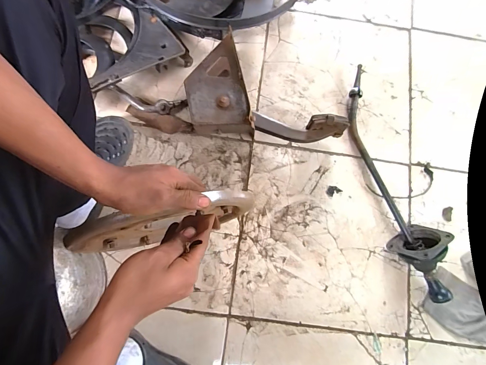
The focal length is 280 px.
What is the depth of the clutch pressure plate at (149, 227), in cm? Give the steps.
Endpoints: (64, 244), (253, 201)
True size: about 34.4 cm
Apparent size = sqrt((253 - 64)^2 + (244 - 201)^2) = 194 px
Distance from the camera = focal length * true size / apparent size = 280 * 34.4 / 194 = 49.6 cm
